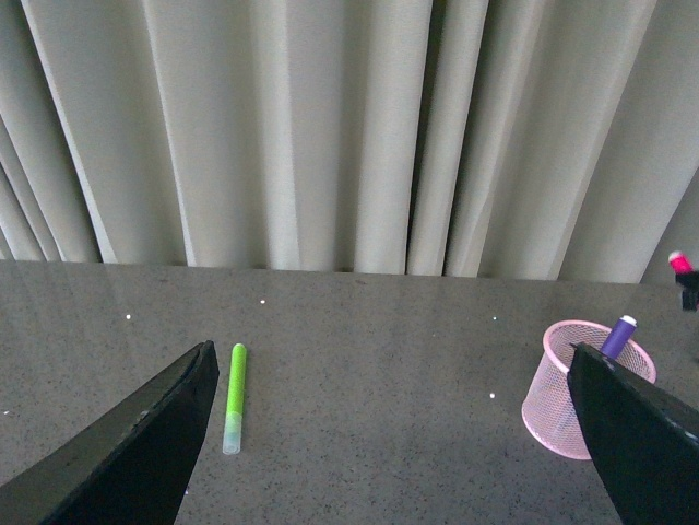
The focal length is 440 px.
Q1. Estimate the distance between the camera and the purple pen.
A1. 38.7 cm

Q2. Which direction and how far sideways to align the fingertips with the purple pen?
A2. right 23.9 cm

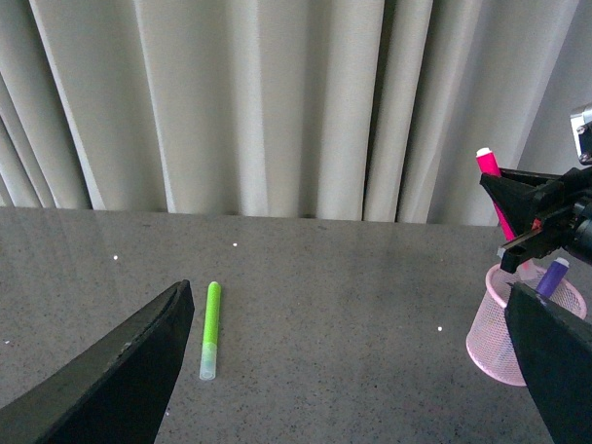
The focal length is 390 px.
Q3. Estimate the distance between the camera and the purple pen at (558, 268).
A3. 38.6 cm

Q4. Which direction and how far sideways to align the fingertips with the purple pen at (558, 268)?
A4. right 24.0 cm

